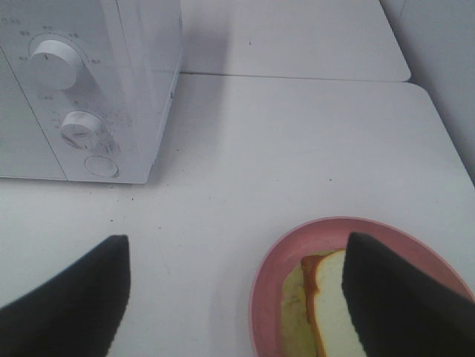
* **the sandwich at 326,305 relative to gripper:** Right: 7.8 cm / down: 14.8 cm / forward: 14.5 cm
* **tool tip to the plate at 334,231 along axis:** 23.9 cm
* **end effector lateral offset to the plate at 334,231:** Right: 10.8 cm
